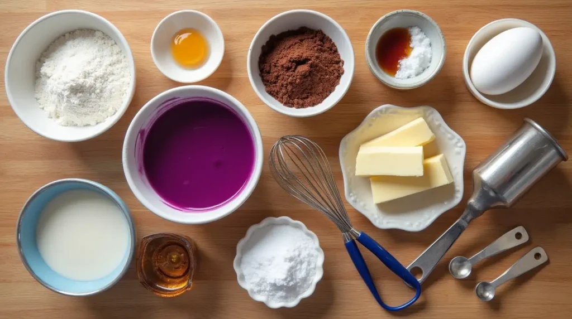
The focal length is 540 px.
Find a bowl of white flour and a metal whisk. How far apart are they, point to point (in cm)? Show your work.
Bowl of white flour: pixel (70, 76), depth ~ 48.5 cm
Metal whisk: pixel (325, 198), depth ~ 53.4 cm
Difference in the image plane ~ 26.1 cm
Depth difference = 53.4 - 48.5 = 4.9 cm
Distance = sqrt(difference in the image plane**2 + depth difference**2) = sqrt(26.1**2 + 4.9**2) = 26.6 cm
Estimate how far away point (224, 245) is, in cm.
53.1
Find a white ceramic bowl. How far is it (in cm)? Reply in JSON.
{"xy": [137, 153], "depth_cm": 48.1}
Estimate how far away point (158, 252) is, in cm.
51.7
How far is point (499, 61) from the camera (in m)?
0.49
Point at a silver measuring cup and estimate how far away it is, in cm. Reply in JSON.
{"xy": [499, 184], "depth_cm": 49.8}
